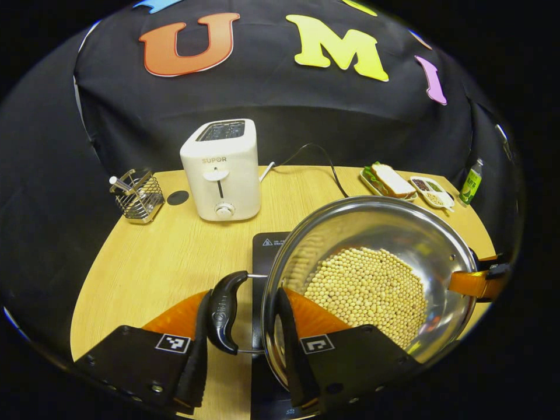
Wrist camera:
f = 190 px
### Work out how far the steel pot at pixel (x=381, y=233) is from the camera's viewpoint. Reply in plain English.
I'd estimate 226 mm.

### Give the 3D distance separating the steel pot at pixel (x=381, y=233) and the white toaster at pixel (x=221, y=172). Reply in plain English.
That's roughly 237 mm.

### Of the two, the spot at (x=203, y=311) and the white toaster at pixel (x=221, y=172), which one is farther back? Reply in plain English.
I think the white toaster at pixel (x=221, y=172).

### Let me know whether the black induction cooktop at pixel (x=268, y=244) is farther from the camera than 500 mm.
no

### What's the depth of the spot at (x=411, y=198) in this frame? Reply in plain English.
396 mm or so.

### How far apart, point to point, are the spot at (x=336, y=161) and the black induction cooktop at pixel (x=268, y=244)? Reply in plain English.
Roughly 476 mm.

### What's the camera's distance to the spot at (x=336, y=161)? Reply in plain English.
Approximately 593 mm.

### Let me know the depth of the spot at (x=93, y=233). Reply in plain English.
About 367 mm.

